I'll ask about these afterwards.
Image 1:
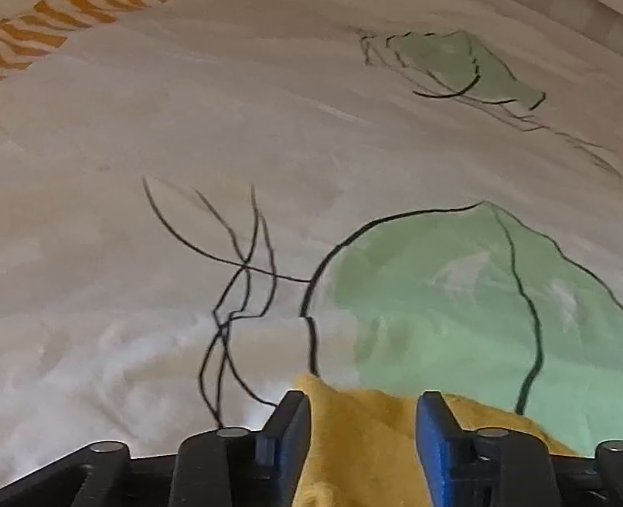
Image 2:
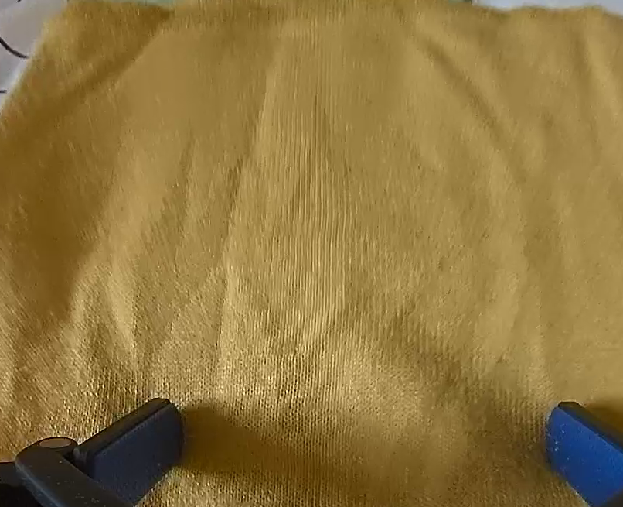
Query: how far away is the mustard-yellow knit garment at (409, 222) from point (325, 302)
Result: About 3.3 cm
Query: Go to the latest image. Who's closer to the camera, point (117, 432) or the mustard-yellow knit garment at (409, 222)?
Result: Point (117, 432)
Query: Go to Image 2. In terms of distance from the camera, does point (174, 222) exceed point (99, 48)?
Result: No
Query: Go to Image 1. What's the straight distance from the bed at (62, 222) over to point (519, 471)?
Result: About 24.7 cm
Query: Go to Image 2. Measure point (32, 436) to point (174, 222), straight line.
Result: About 7.3 cm
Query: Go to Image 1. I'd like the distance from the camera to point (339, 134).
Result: About 44.8 cm
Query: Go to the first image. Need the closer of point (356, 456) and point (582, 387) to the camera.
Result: Point (356, 456)
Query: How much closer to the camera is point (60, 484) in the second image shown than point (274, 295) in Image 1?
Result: 20.4 cm
